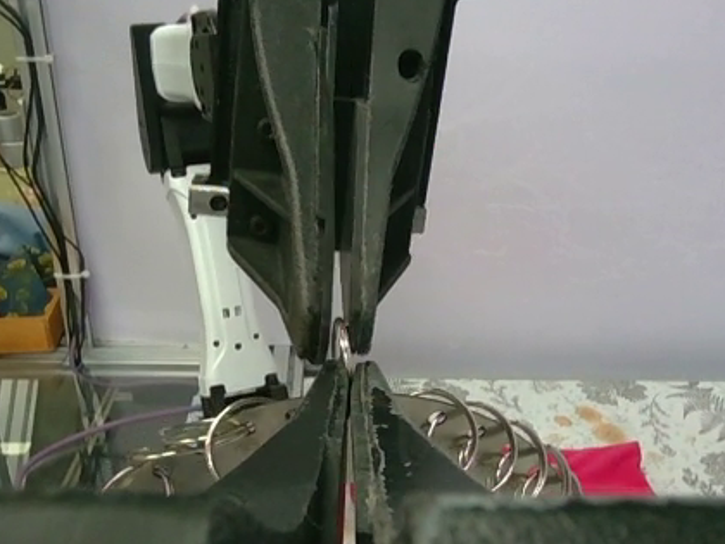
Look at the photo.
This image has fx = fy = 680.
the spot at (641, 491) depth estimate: 67.7 cm
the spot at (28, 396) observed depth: 79.9 cm
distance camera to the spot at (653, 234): 88.0 cm
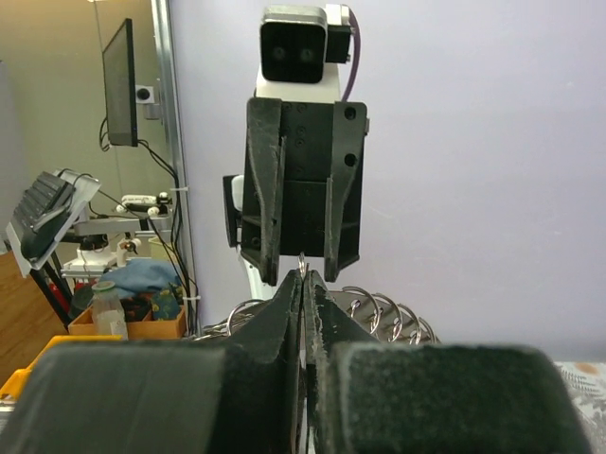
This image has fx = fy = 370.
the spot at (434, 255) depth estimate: 83.7 cm
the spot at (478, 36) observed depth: 71.6 cm
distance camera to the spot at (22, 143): 233.2 cm
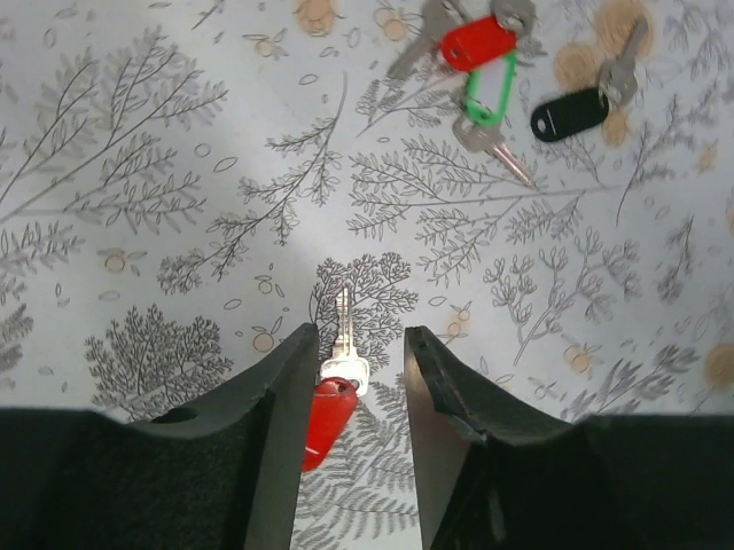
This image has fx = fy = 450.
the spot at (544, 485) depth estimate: 4.4 cm
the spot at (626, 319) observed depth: 25.6 cm
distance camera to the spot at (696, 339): 27.0 cm
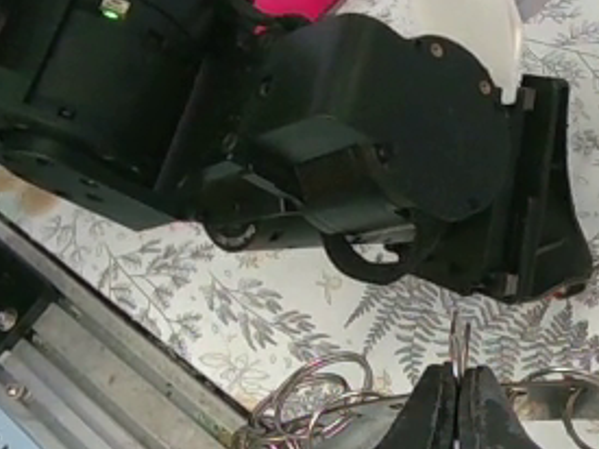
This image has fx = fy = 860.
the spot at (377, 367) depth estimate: 48.4 cm
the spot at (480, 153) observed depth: 25.9 cm
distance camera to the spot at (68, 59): 25.7 cm
